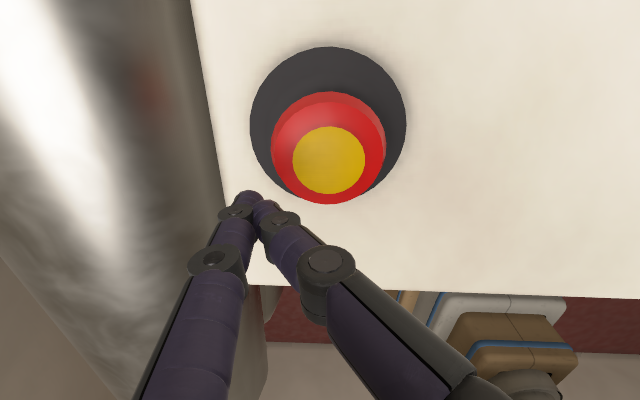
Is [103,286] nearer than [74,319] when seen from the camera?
Yes

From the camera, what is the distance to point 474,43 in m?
0.18

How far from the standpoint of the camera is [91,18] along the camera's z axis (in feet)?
0.51

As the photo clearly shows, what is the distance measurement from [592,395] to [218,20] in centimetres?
240.5

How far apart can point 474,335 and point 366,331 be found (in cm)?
57.7

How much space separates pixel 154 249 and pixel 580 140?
382 millimetres

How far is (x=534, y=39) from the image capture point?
17.7cm

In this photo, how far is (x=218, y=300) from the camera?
0.07 meters

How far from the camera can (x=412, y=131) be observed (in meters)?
0.21

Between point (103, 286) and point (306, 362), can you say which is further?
point (306, 362)

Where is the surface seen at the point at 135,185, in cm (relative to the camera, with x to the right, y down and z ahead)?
(-14.9, -1.2, 20.8)

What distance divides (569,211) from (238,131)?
0.32 meters

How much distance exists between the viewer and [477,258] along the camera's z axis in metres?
0.28

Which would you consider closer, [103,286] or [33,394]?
[103,286]

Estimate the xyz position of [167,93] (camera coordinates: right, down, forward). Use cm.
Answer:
(-11.7, -8.2, 19.9)

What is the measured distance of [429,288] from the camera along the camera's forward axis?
309mm

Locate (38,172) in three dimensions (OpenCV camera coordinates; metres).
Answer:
(-0.199, -0.019, 0.182)

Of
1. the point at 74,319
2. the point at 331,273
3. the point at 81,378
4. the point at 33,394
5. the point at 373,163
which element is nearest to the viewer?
the point at 331,273

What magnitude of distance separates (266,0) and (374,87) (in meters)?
0.09

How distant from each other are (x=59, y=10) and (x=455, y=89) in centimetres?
25.5

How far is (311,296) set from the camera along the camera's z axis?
79 millimetres

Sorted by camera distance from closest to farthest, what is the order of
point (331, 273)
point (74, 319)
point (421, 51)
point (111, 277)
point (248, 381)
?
point (331, 273), point (421, 51), point (111, 277), point (74, 319), point (248, 381)

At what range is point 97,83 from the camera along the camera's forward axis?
16.9cm
